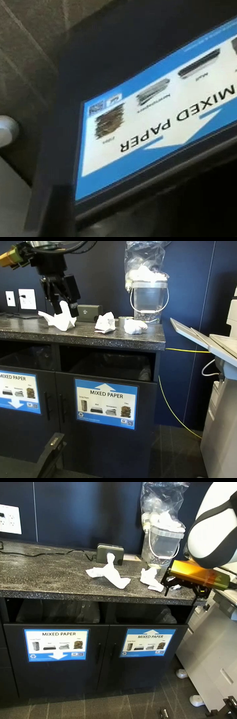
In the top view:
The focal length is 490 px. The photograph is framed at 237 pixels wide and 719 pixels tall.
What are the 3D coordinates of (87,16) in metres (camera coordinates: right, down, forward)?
(-0.072, -0.235, 1.145)

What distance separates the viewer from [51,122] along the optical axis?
77.3cm

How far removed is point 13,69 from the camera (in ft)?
3.99

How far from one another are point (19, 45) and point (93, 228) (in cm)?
70.7

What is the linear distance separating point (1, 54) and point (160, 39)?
21.78 inches

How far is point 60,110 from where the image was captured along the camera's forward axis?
2.606 feet

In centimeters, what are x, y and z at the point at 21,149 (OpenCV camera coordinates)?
(-26.5, 8.5, 134.3)

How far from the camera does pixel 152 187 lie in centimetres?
51.0

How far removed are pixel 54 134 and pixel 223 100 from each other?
29.2 centimetres

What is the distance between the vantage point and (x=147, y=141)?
0.56 meters

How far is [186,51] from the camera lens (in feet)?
2.22

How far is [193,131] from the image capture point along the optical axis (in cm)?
51.9

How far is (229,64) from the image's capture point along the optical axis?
580mm

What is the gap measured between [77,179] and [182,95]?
0.16 m

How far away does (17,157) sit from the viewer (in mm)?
1355

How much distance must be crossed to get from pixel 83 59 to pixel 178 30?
0.23m

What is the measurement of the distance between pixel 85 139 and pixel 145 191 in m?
0.17

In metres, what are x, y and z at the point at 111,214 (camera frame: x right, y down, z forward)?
(-0.008, 0.105, 0.532)
